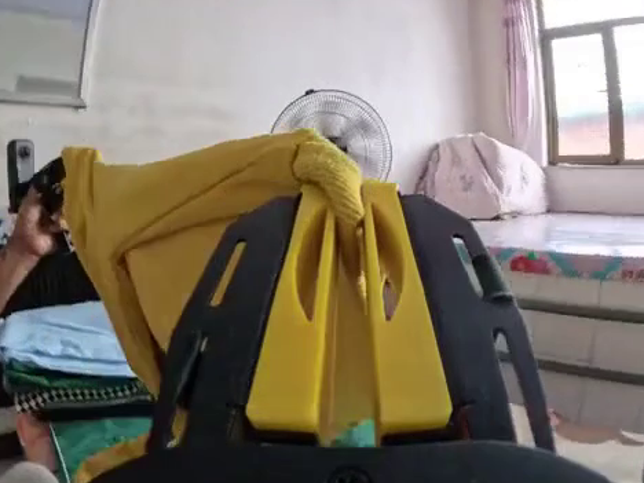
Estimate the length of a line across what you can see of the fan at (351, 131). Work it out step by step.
Physical span ~ 60.2 cm
Edges: (292, 103), (391, 151)
Span in the image = sqrt((391 - 292)**2 + (151 - 103)**2) = 110 px
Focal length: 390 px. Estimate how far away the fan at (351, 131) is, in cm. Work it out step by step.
Distance = focal length * physical span / span in the image = 390 * 60.2 / 110 = 213.4 cm
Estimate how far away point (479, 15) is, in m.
4.92
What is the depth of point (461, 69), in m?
4.69
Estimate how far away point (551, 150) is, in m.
4.48
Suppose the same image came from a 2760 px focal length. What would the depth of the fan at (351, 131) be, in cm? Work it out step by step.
Distance = focal length * physical span / span in the image = 2760 * 60.2 / 110 = 1510.5 cm
